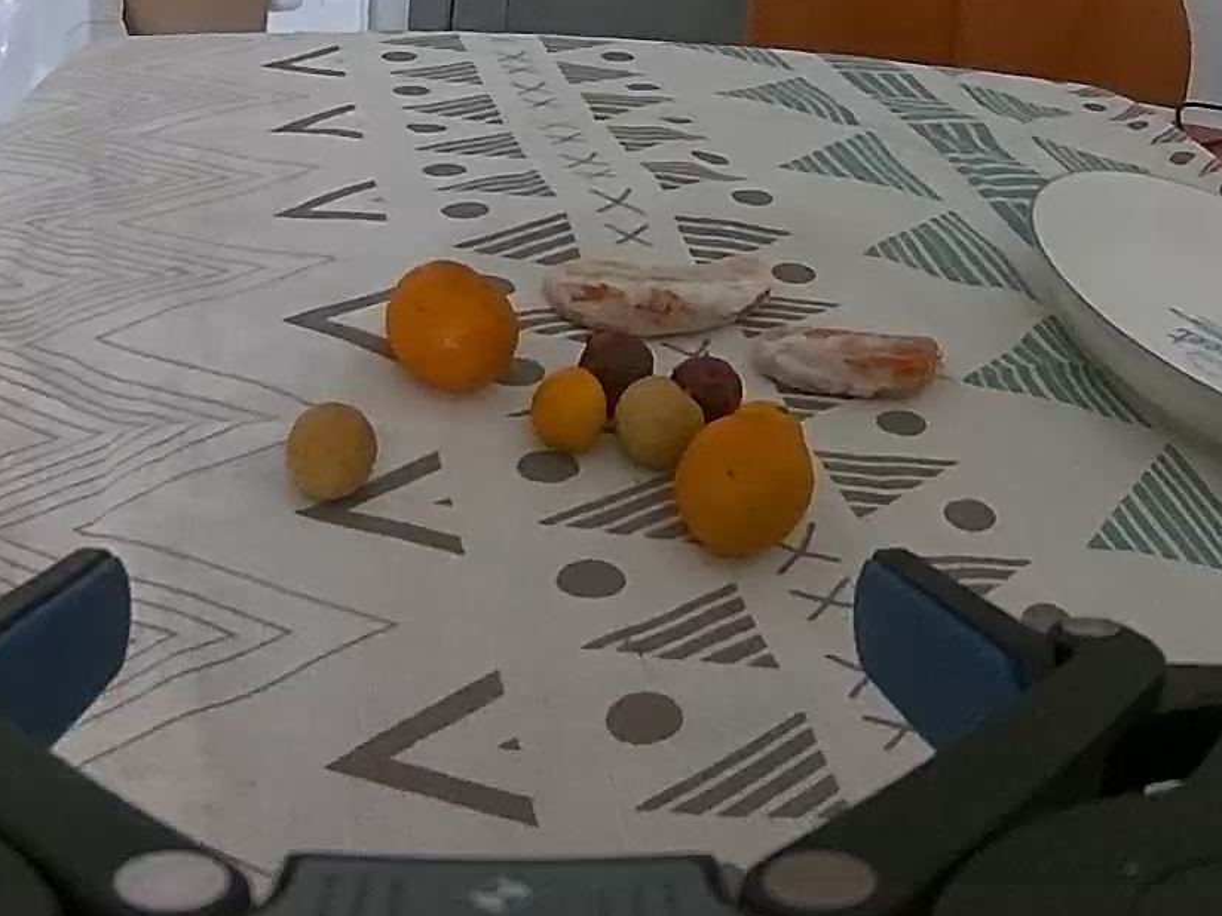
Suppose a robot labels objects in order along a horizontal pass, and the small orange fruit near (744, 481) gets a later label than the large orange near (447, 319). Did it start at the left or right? left
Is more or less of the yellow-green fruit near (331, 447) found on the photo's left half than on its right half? more
